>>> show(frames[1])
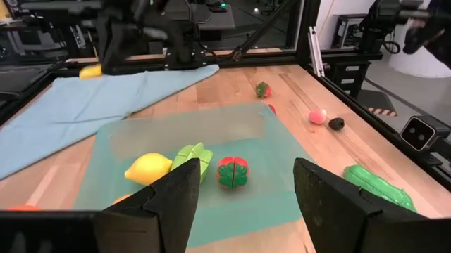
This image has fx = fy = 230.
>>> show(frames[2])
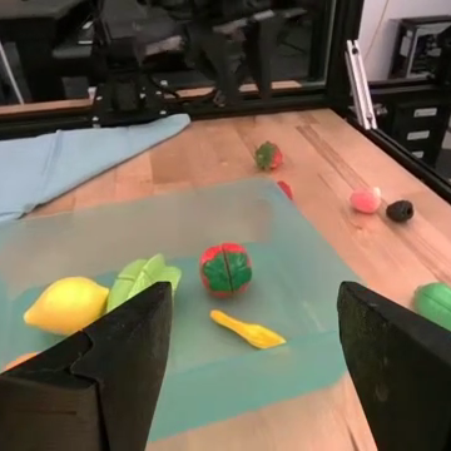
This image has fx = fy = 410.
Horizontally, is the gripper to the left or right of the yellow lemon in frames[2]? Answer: right
